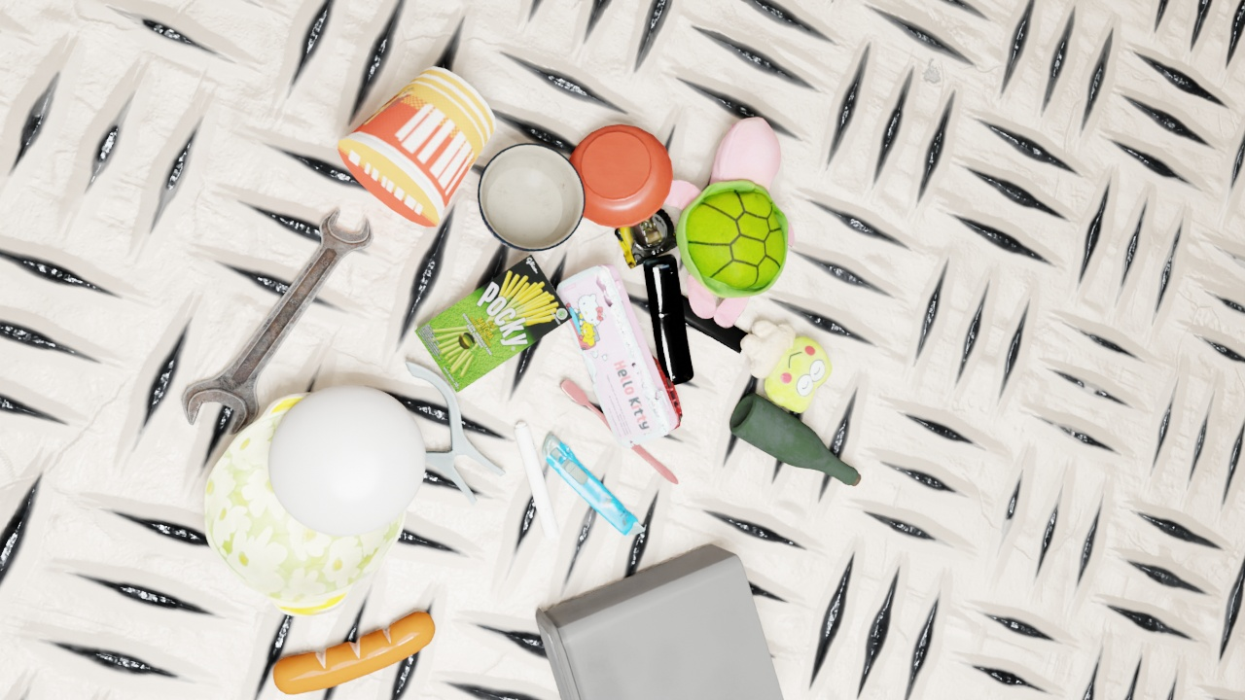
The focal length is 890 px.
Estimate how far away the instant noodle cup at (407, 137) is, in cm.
92.0
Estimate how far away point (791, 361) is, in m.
1.033
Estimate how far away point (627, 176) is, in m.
0.973
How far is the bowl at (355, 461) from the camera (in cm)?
86.3
